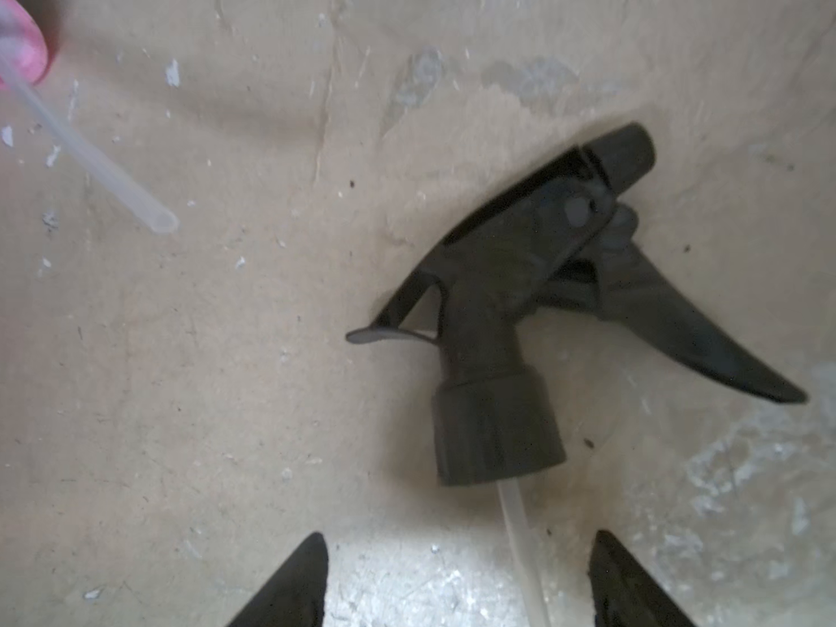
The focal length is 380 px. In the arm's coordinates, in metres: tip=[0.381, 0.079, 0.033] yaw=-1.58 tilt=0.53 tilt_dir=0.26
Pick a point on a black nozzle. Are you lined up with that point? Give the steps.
Black nozzle: at (485, 323)
Going straight down, the gripper lands at: (468, 521)
Error right in the picture ≈ 0.006 m
Error up in the picture ≈ 0.055 m
Picture right, in the arm's axes = (cos(yaw), sin(yaw)) = (cos(-1.58), sin(-1.58)) = (-0.009, -1.000)
Picture up, in the arm's axes = (-sin(yaw), cos(yaw)) = (1.000, -0.009)
Move = error right × picture right + error up × picture up = 0.006 × (-0.009, -1.000) + 0.055 × (1.000, -0.009) = (0.055, -0.006) m
Goal = tip + move = (0.381, 0.079) + (0.055, -0.006) = (0.436, 0.073) m
Length of the move = √(0.055² + (-0.006)²) = 0.055 m
Lined up (within 0.02 m)? 0.055 ≥ 0.02, so no
